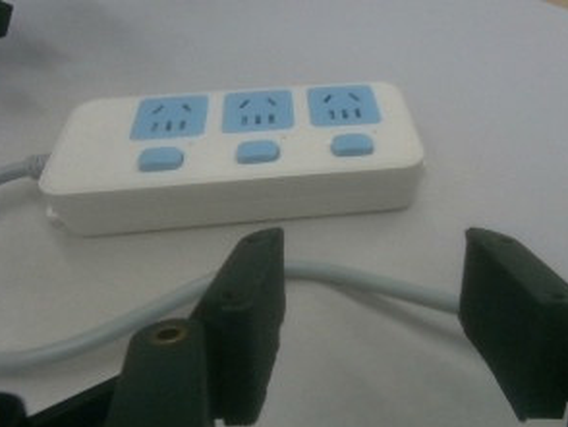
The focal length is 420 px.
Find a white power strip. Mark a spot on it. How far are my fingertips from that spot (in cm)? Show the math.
Where the fingertips would meet: pixel (370, 264), depth: about 11.2 cm
White power strip: pixel (211, 159), depth: about 18.2 cm
Forward = object depth - fingertip depth = 18.2 - 11.2 = 7.0 cm
Right of the fingertips: about -6.3 cm
Down from the fingertips: about -4.0 cm
Distance = sqrt(forward^2 + right^2 + down^2) = sqrt(7.0^2 + (-6.3)^2 + (-4.0)^2) = 10.2 cm
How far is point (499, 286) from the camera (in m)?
0.085
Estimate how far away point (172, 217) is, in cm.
18.7
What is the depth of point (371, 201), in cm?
19.6
